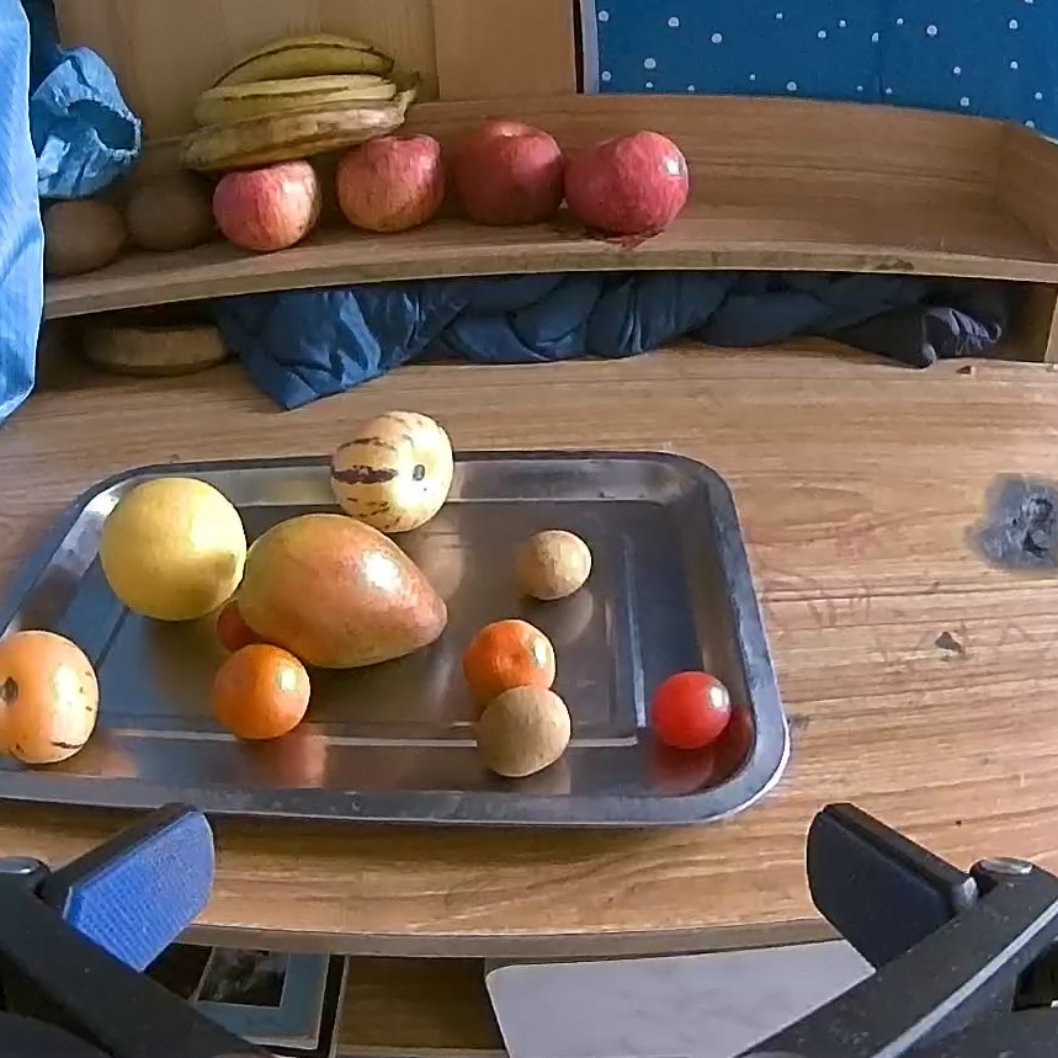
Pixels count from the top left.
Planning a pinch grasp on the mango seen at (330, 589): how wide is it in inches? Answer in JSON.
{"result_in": 1.9}
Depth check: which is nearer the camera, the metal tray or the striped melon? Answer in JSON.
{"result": "metal tray"}
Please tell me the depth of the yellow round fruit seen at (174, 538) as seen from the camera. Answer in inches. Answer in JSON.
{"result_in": 12.6}
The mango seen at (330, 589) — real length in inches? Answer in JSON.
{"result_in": 2.7}
